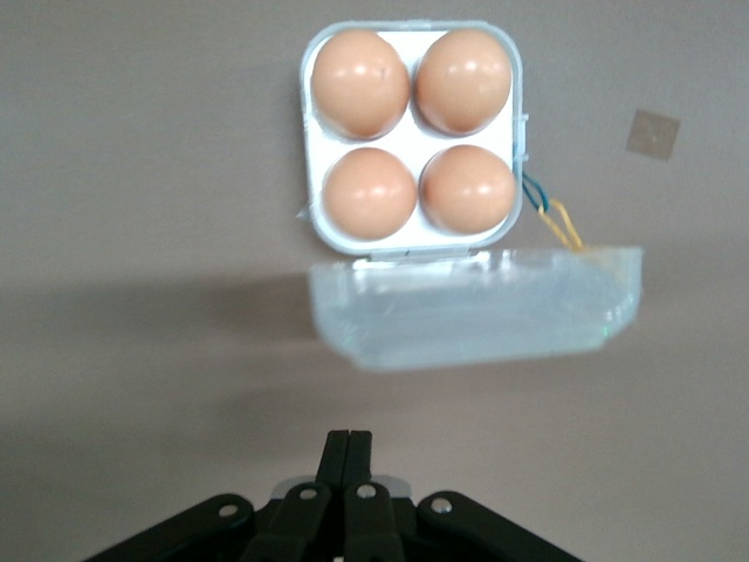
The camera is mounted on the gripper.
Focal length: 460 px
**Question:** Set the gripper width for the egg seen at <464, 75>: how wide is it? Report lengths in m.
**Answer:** approximately 0.038 m

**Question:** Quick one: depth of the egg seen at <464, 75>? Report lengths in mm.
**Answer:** approximately 181 mm

